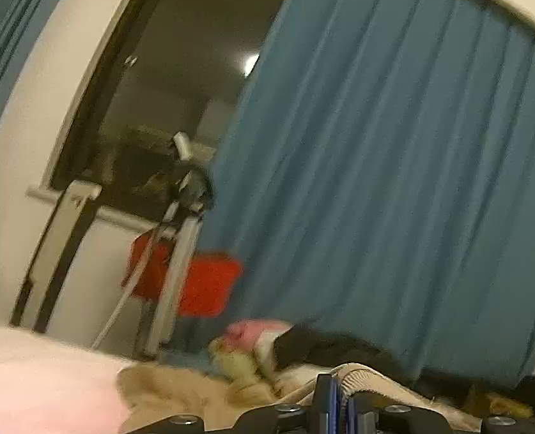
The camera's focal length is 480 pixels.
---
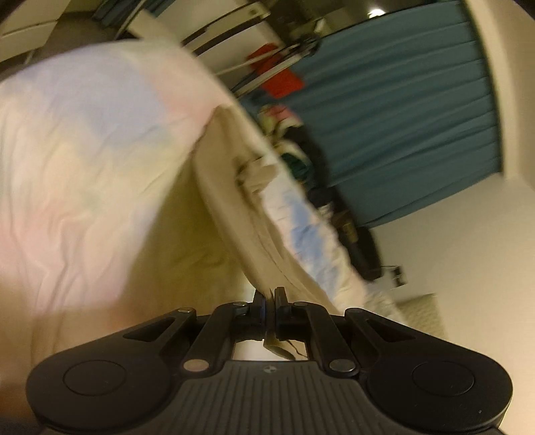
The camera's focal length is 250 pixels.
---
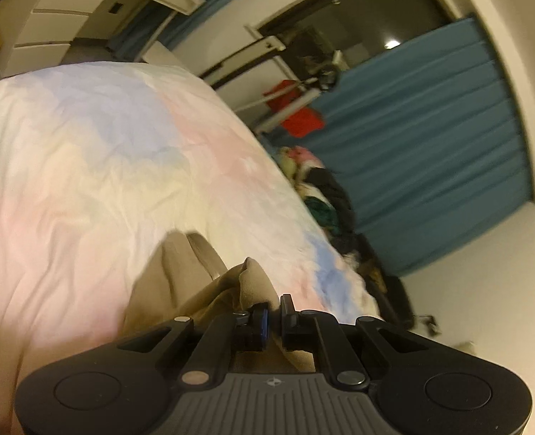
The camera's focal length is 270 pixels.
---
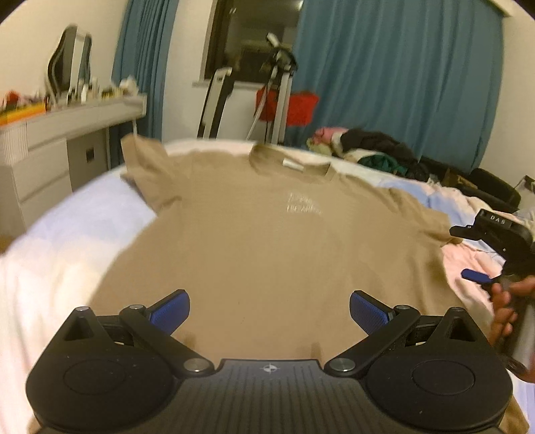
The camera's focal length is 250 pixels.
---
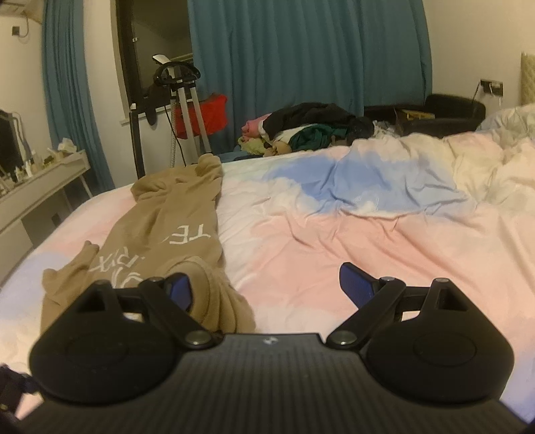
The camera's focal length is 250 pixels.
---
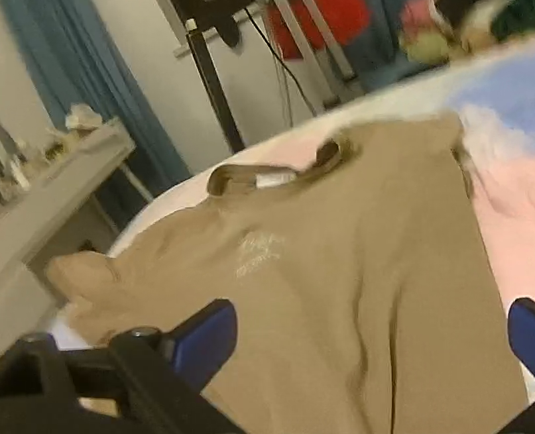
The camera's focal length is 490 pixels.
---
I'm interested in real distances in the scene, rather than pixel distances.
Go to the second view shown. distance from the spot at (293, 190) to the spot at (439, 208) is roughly 1.81 m
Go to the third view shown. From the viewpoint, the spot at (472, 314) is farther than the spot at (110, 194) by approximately 1.05 m.
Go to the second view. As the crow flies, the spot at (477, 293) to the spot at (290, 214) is 1.58 m.
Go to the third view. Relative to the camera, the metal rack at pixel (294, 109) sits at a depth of 1.21 m.
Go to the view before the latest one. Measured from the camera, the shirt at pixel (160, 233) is 0.40 m away.
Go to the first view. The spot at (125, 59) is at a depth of 1.91 m.
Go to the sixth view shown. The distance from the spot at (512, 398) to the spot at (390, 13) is 1.54 m.
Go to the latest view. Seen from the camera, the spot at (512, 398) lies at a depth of 0.25 m.
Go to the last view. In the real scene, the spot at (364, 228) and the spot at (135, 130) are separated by 1.74 m, point to point.
